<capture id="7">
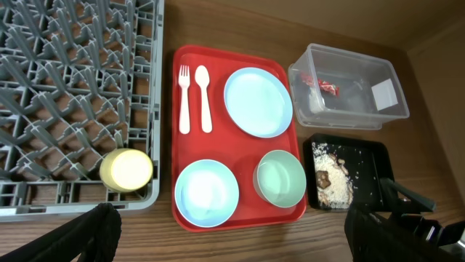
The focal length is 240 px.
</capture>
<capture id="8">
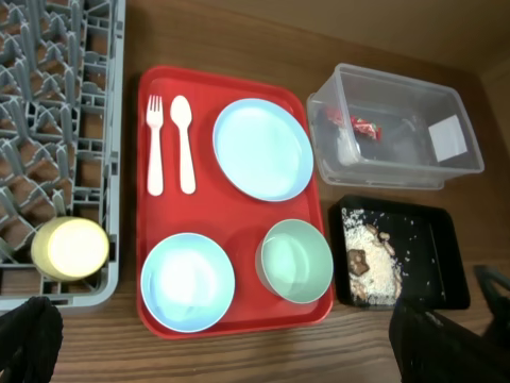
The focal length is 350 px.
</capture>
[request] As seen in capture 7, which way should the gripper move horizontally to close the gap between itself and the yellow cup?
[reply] Left.
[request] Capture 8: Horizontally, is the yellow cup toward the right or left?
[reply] Left.
